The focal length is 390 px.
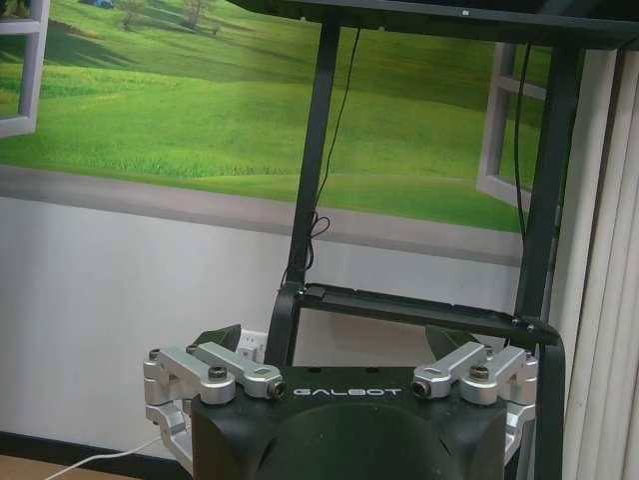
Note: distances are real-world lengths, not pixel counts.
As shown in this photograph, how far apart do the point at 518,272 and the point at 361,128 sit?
54.0cm

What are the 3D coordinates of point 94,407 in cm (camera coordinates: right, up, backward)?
(-59.2, -44.2, -104.6)

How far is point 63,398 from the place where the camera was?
105.0 cm

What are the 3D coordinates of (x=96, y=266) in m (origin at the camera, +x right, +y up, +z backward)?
(-0.581, -0.061, -1.038)

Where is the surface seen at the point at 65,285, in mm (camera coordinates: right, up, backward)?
(-668, -113, -1043)

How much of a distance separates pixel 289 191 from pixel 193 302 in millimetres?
385

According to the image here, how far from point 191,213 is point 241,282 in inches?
8.77

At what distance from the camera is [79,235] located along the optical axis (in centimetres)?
103.9

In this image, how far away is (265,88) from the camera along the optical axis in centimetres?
100.9

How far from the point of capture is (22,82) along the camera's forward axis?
3.399 ft

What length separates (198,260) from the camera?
3.365 ft

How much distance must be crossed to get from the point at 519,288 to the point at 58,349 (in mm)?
1178

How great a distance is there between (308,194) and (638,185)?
710mm

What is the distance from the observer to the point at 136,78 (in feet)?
3.36

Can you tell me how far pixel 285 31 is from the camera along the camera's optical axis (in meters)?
1.00

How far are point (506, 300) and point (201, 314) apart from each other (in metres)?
0.79

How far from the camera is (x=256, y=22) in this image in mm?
1006

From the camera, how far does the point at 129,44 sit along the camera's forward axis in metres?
1.02
